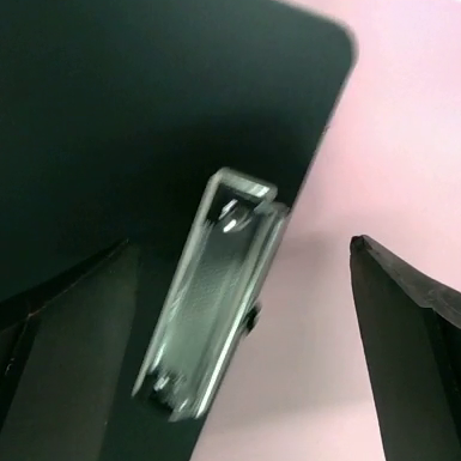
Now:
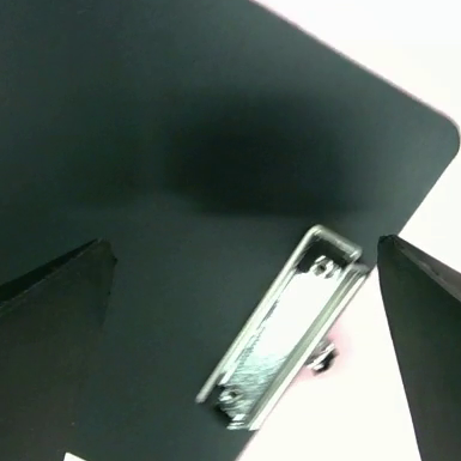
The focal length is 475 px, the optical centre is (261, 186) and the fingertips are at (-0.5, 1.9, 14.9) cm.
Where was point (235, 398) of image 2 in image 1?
[171, 383]
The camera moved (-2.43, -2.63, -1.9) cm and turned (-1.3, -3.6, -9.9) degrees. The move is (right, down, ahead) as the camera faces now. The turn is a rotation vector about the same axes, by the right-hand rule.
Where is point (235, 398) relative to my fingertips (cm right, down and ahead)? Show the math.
Same point in image 1: (171, 383)
Lens distortion: small
With the camera's turn undone = (171, 383) rotated by (1.3, 3.6, 9.9) degrees = (171, 353)
Parallax in x = 171 - 235 = -64 px
Pixels from centre = 171 - 261 = -90 px
Depth = (focal length * move right - pixels from centre * move ahead) / parallax = (475 * (-2.43) - (-90) * (-1.9)) / (-64) = (-1154.25 - 171) / (-64) = -1325.25 / (-64) = 20.7 cm
Right of the camera = (x - centre x) * depth / focal length = (235 - 261) * 20.7 / 475 = -1.1 cm
Down from the camera = (y - centre y) * depth / focal length = (398 - 186) * 20.7 / 475 = 9.2 cm
From the fingertips = (right, down, depth) - fingertips = (-1.1, 9.2, 20.7) - (-0.5, 1.9, 14.9) = (-0.6, 7.3, 5.8) cm
Between the fingers? no
